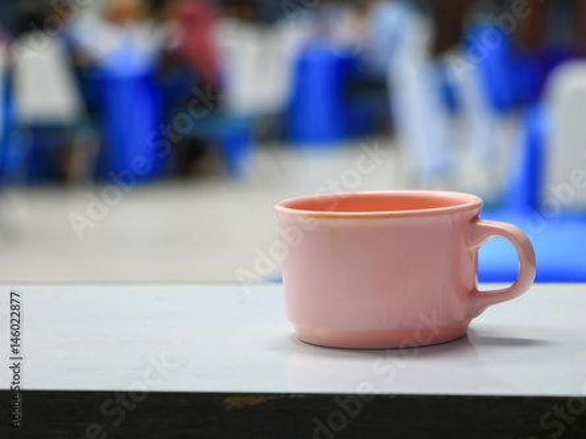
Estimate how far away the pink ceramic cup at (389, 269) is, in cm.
93.0
